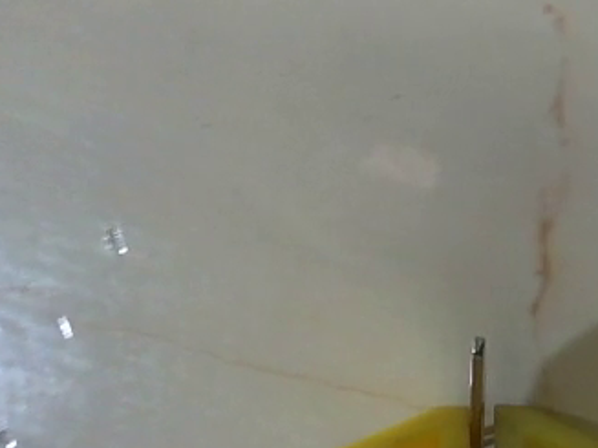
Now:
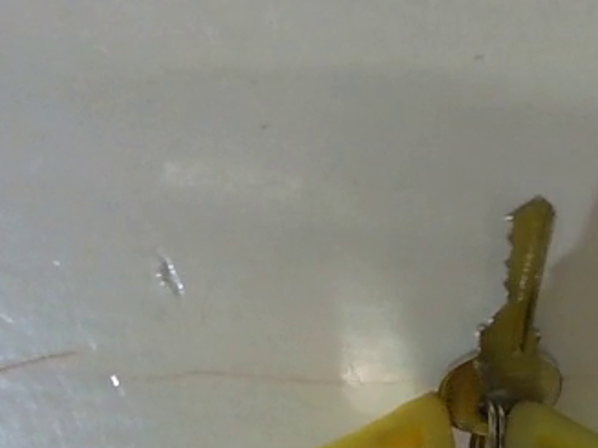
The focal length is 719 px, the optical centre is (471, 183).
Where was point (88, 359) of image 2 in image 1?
[42, 297]
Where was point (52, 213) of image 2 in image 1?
[26, 166]
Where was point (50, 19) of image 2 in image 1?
[40, 0]
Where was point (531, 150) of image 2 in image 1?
[436, 190]
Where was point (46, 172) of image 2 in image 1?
[25, 130]
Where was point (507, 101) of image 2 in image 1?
[418, 141]
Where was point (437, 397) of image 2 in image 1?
moved
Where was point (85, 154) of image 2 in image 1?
[57, 121]
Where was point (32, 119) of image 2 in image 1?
[17, 83]
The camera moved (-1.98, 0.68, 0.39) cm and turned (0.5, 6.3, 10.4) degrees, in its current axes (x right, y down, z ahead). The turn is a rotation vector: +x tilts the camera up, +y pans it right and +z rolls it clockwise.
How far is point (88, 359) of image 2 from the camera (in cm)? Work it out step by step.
Same point in image 1: (42, 297)
Lens distortion: small
With the camera's turn undone = (42, 297) rotated by (-0.5, -6.3, -10.4) degrees = (-42, 401)
Parallax in x = -42 - 88 = -130 px
Pixels from centre = -42 - 471 = -513 px
Depth = (focal length * move right - pixels from centre * move ahead) / parallax = (719 * (-1.98) - (-513) * 0.39) / (-130) = (-1423.62 - (-200.07)) / (-130) = -1223.55 / (-130) = 9.4 cm
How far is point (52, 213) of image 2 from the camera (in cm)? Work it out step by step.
Same point in image 1: (26, 166)
Lens distortion: small
With the camera's turn undone = (26, 166) rotated by (-0.5, -6.3, -10.4) degrees = (-86, 266)
Parallax in x = -86 - 52 = -138 px
Pixels from centre = -86 - 471 = -557 px
Depth = (focal length * move right - pixels from centre * move ahead) / parallax = (719 * (-1.98) - (-557) * 0.39) / (-138) = (-1423.62 - (-217.23)) / (-138) = -1206.39 / (-138) = 8.7 cm
